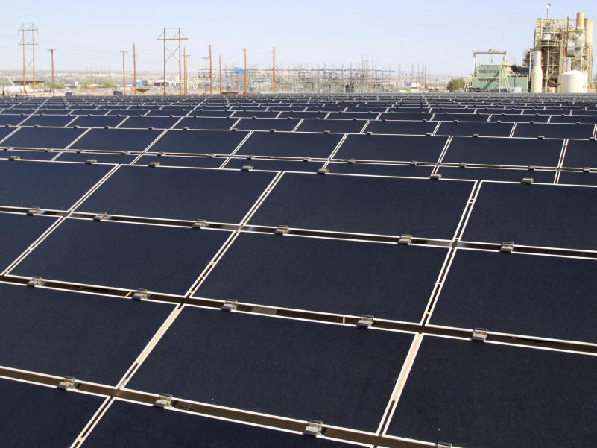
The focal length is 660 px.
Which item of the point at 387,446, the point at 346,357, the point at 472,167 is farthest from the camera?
the point at 472,167

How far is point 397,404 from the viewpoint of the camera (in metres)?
4.39

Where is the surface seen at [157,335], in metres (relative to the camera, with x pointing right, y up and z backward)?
(-1.14, -0.90, -5.40)

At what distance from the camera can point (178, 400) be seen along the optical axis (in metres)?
4.71

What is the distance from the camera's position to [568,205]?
6682 mm

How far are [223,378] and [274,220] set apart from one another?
2.50 meters

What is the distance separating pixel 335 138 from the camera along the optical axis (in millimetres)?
14765

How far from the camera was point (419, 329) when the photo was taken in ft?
16.6

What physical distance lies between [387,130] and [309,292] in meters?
14.0

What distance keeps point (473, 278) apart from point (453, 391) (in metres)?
1.39

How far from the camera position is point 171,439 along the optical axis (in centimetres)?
439

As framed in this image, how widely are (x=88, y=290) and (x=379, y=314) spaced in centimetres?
274

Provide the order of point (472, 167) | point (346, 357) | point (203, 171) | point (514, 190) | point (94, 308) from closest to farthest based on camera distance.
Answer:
point (346, 357)
point (94, 308)
point (514, 190)
point (203, 171)
point (472, 167)

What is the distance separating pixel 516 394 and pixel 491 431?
0.35 meters

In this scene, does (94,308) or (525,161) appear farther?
(525,161)

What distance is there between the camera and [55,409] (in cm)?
478

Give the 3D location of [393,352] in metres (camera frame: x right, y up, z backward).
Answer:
(0.69, -0.94, -4.86)

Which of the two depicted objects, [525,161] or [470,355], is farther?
[525,161]

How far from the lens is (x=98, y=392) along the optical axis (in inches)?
192

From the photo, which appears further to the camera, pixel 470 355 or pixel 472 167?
pixel 472 167

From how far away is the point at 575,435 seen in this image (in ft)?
13.1

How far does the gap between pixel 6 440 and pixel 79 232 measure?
10.1 ft

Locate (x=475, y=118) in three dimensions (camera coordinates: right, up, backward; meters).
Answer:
(6.29, 3.75, -23.54)
